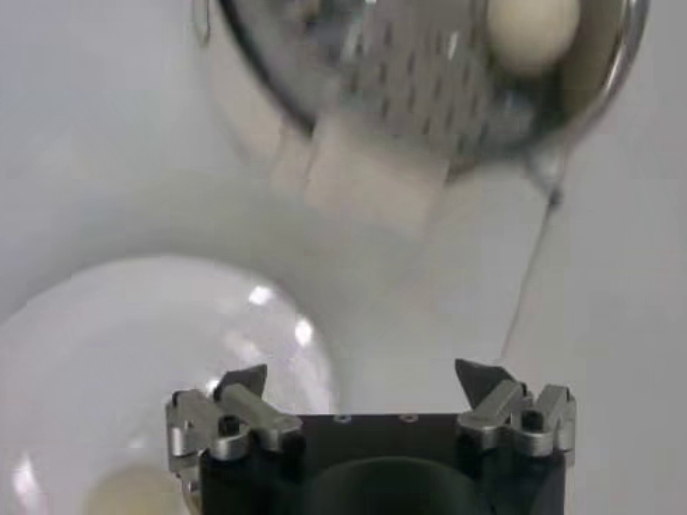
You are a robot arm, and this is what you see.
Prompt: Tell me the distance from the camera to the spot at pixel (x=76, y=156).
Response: 374 mm

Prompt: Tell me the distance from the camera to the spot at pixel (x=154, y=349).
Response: 396 mm

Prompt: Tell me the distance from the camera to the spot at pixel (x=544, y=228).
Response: 575 mm

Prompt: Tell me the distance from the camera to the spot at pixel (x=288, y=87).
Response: 271 mm

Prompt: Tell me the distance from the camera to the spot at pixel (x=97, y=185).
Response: 381 mm

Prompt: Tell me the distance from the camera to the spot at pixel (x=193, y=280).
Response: 394 mm

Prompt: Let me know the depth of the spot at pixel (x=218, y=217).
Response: 421 mm

